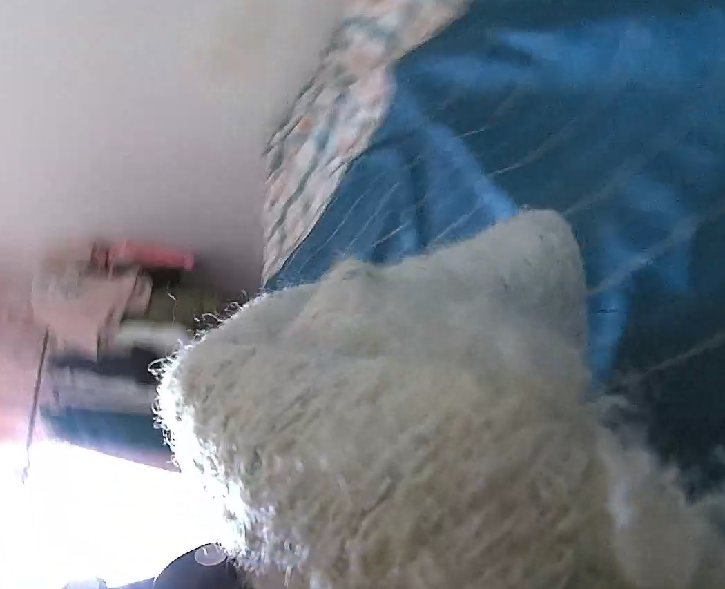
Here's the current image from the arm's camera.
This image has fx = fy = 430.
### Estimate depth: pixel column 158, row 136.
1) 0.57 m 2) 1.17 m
2

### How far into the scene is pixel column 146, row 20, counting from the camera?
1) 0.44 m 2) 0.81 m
2

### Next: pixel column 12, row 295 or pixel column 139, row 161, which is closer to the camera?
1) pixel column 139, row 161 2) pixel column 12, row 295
1

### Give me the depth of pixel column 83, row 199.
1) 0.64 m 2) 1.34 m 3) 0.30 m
2

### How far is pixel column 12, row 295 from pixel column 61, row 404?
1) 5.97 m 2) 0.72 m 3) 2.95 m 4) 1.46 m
2

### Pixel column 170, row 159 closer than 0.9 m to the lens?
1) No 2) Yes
1

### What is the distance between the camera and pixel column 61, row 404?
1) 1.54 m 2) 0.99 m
1

